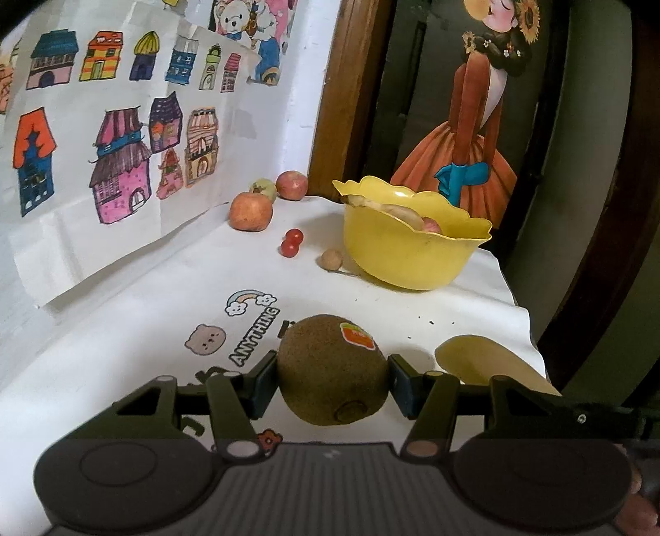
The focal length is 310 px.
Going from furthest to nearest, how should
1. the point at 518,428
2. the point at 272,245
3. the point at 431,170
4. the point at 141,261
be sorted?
the point at 431,170, the point at 272,245, the point at 141,261, the point at 518,428

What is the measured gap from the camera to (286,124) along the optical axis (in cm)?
60.6

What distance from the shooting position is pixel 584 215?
89.9cm

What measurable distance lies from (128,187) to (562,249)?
4.735 ft

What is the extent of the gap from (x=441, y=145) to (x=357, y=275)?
2.353 ft

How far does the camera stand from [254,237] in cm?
44.4

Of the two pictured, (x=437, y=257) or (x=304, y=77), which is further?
(x=304, y=77)

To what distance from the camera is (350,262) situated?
1.402 ft

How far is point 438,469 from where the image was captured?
0.052 m

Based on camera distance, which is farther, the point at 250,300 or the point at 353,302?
the point at 353,302

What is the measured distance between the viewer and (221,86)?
33.5 centimetres

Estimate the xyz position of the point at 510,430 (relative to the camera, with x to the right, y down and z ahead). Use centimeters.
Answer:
(4.5, 3.6, 6.1)

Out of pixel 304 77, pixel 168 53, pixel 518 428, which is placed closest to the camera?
pixel 518 428

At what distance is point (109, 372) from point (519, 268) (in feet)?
5.616

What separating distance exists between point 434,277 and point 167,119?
0.359m

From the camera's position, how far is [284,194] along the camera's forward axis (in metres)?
0.604

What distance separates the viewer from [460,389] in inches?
3.64

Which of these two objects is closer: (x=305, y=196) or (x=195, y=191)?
(x=195, y=191)

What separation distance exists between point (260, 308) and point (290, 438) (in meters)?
0.149

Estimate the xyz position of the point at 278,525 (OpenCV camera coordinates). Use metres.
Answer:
(-0.009, 0.040, 0.039)

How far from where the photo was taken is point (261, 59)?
1.298 ft

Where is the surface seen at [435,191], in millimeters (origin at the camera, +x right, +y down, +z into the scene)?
(350, -321, 962)

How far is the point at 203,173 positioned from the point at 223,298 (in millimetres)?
190
